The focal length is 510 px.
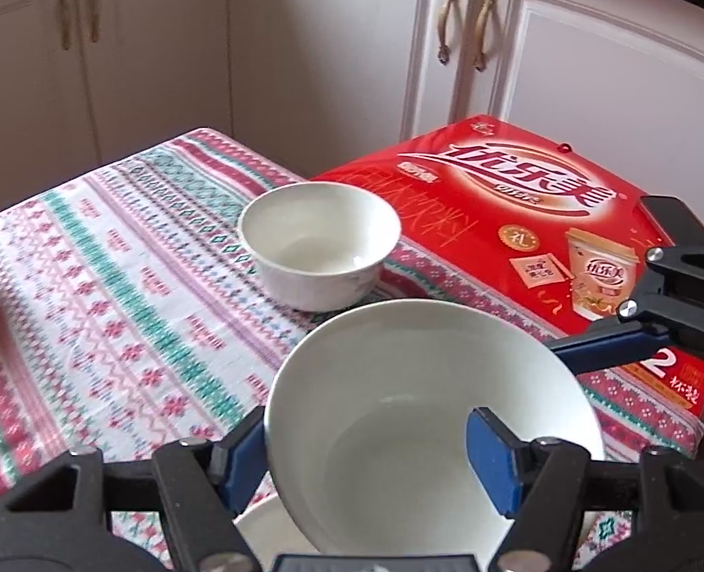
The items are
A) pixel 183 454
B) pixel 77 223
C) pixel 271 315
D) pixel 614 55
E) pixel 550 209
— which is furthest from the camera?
pixel 614 55

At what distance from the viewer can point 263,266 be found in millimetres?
313

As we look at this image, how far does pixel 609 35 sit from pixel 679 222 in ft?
0.946

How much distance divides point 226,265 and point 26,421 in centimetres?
19.1

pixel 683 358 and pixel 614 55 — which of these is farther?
pixel 614 55

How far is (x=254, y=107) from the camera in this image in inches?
46.40

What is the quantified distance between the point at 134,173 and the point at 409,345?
411mm

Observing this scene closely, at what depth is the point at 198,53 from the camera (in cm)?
106.5

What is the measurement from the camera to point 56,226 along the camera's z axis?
0.414 m

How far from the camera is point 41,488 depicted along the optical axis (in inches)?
2.96

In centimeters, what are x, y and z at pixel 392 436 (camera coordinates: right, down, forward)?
(1.4, 5.5, 18.0)

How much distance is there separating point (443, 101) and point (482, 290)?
1.763 ft

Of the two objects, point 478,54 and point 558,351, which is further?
point 478,54

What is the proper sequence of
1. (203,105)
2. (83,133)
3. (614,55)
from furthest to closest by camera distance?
(203,105), (83,133), (614,55)

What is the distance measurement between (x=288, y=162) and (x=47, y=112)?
1.896ft

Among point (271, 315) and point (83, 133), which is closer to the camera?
point (271, 315)

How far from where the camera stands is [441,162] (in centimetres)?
55.2

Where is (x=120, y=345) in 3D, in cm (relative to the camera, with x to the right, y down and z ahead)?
(-15.8, 4.0, 31.8)

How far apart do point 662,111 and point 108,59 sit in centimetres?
102.2

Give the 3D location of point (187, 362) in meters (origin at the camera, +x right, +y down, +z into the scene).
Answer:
(-0.106, 0.049, 0.312)

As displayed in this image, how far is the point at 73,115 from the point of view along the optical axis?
90.6 cm

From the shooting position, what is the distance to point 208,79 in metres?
1.128

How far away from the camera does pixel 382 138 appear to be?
95.0cm
